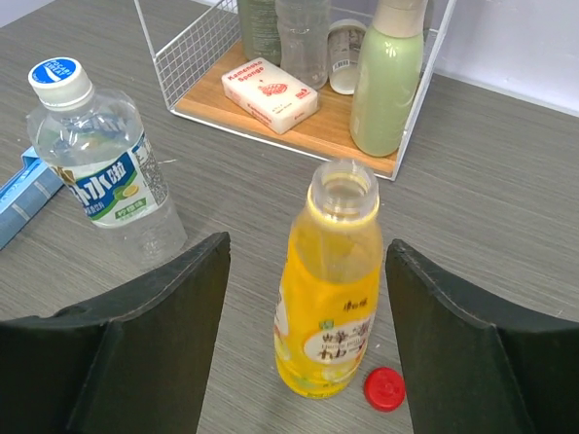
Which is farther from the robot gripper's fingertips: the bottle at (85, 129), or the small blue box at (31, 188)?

The small blue box.

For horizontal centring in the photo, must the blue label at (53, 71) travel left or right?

Right.

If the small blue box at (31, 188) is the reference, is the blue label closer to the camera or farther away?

Closer.

